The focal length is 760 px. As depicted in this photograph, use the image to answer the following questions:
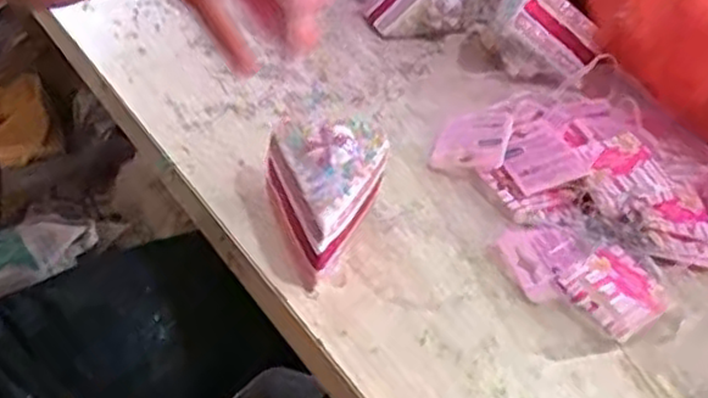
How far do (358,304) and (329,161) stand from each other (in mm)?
75

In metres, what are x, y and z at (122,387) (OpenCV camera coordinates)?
(-0.138, 0.113, 0.448)

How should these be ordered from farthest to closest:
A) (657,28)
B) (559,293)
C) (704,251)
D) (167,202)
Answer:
(167,202) > (657,28) > (704,251) > (559,293)

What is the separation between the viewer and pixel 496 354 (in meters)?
0.374

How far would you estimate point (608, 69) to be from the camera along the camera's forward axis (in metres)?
0.567

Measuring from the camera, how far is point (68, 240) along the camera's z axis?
3.867 feet

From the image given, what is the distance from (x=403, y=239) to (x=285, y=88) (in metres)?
0.165

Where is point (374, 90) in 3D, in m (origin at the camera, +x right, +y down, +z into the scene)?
(0.015, -0.080, 0.553)

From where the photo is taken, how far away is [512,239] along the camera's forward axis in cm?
43.8

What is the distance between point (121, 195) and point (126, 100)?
0.938 m

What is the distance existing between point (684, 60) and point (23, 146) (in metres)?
1.236

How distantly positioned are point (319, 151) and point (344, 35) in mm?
256

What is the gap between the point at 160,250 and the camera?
48.6 cm

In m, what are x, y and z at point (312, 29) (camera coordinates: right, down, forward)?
(-0.034, -0.138, 0.608)

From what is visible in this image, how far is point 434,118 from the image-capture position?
0.526 meters

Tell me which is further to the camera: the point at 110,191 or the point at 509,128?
the point at 110,191

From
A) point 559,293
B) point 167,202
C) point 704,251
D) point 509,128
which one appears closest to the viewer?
point 559,293

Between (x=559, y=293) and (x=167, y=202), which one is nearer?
(x=559, y=293)

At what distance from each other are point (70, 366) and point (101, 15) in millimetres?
277

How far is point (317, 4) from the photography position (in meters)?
0.630

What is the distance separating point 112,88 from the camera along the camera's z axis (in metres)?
0.505

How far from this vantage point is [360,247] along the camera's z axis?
0.416 metres

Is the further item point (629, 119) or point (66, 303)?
point (629, 119)
